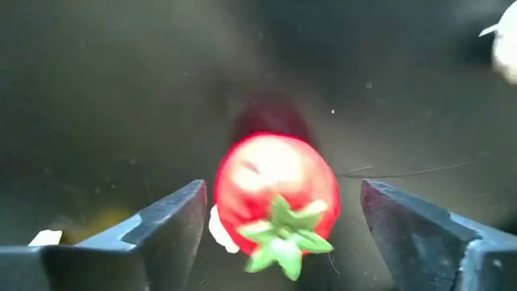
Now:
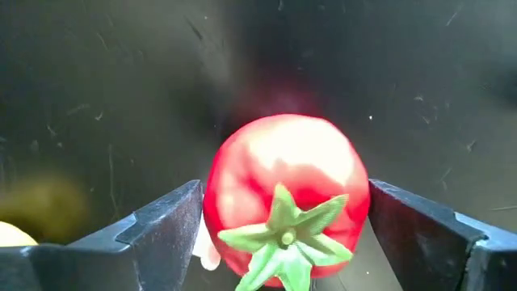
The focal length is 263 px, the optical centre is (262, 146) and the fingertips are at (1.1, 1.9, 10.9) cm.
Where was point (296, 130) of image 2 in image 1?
[270, 152]
